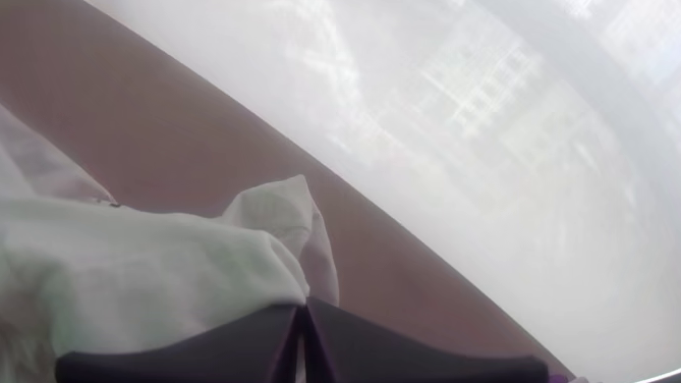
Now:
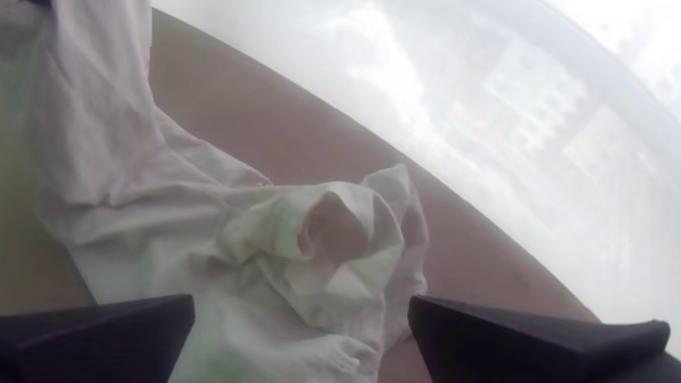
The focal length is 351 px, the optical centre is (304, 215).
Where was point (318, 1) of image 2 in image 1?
out of view
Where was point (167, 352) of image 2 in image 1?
on the gripper
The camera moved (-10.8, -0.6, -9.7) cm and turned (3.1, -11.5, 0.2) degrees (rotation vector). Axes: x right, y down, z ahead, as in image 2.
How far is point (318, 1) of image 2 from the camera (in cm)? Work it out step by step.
Same point in image 1: out of view, so can't triangulate
Estimated depth ~ 47.2 cm
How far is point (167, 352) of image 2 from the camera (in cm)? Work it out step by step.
Same point in image 1: it moves with the camera, so can't triangulate
Estimated depth ~ 8.5 cm
